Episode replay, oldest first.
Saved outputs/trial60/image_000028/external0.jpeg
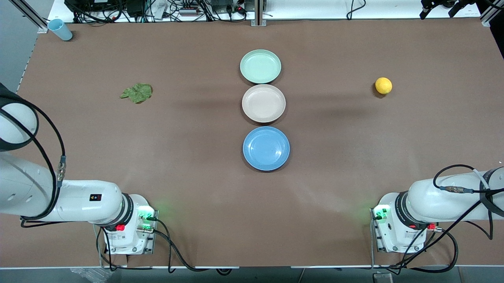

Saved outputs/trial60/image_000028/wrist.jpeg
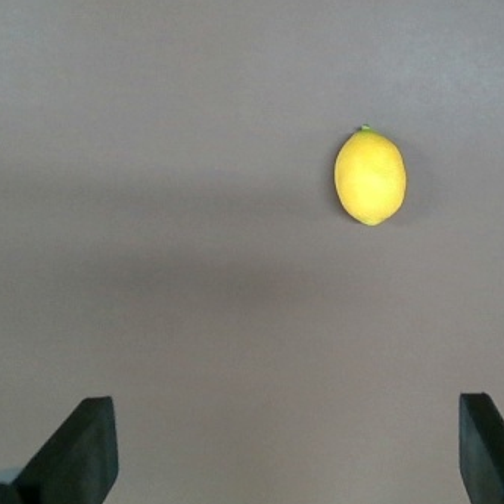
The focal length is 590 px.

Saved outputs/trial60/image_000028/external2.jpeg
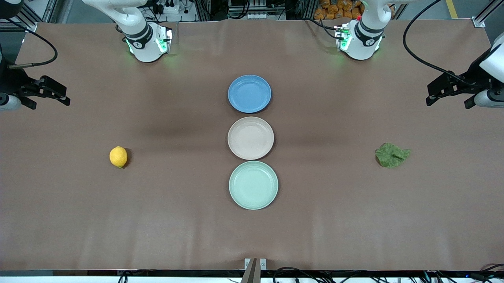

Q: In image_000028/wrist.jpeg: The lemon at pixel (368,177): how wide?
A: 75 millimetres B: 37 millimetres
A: A
